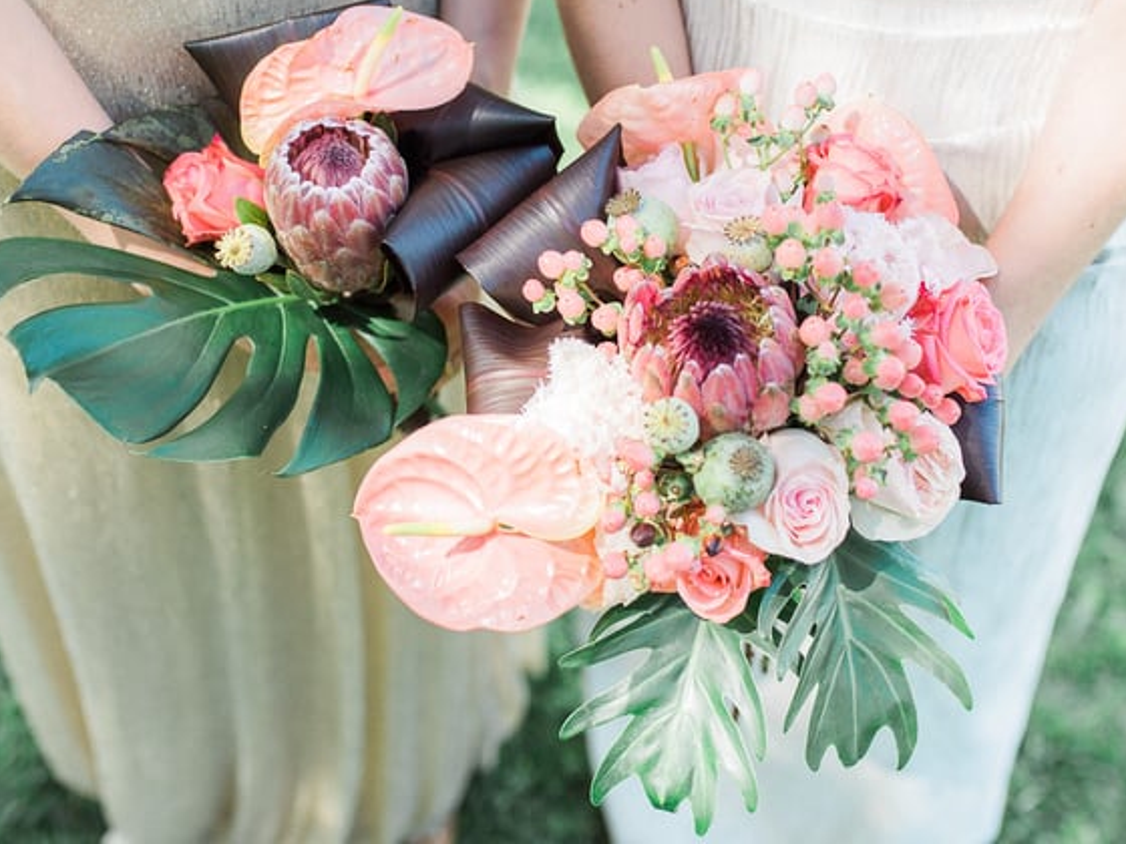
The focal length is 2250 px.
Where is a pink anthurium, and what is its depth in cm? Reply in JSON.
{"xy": [483, 523], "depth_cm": 112.4}
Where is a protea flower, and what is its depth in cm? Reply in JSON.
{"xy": [716, 346], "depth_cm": 109.9}
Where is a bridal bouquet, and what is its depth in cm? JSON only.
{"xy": [712, 427], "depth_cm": 111.4}
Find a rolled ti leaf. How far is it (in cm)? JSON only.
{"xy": [545, 230], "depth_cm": 121.0}
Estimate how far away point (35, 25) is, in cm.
132.2
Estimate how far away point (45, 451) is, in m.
1.567
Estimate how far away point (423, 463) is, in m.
1.140
